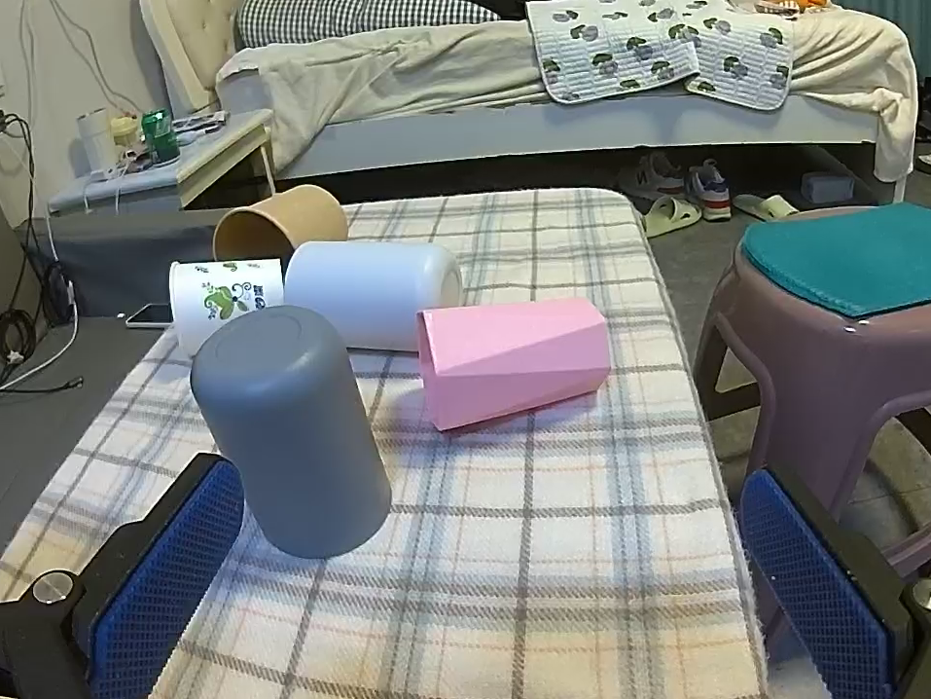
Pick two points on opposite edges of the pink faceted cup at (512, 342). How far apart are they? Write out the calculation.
Physical size ~ 5.7 cm
Edges: (507, 303), (523, 412)
Apparent size = sqrt((523 - 507)**2 + (412 - 303)**2) = 110 px
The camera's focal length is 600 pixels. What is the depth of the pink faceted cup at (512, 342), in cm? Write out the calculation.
Distance from the camera = focal length * physical size / apparent size = 600 * 5.7 / 110 = 31.1 cm
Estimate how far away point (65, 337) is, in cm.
84.6
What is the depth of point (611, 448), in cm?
29.8
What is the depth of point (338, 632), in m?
0.217
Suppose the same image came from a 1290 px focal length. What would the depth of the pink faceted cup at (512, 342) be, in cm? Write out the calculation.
Distance from the camera = focal length * physical size / apparent size = 1290 * 5.7 / 110 = 66.8 cm
